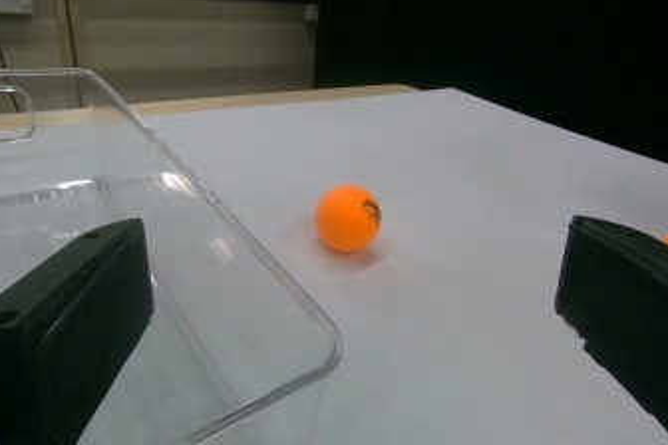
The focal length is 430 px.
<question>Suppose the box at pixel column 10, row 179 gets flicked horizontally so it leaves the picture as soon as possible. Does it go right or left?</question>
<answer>left</answer>
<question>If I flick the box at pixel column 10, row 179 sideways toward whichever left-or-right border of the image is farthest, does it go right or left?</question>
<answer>right</answer>
